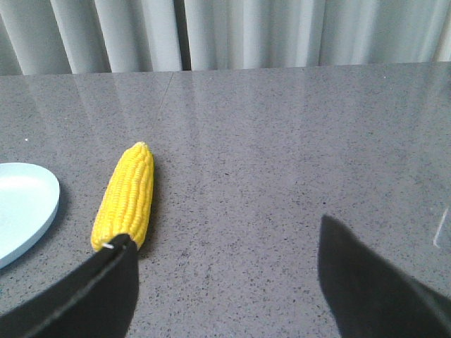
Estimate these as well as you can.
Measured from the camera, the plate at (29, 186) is 434 mm away.
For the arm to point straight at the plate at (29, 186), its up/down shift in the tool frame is 112 mm down.
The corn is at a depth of 338 mm.
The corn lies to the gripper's left.
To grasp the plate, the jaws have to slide left.
